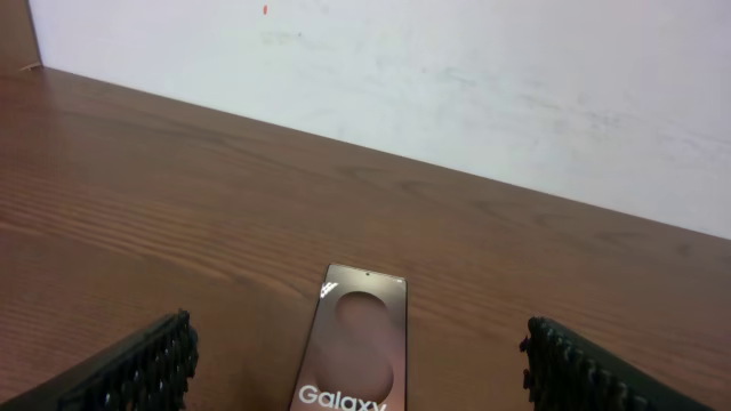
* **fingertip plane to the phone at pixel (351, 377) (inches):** 4
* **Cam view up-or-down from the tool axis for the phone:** down
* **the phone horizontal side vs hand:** left
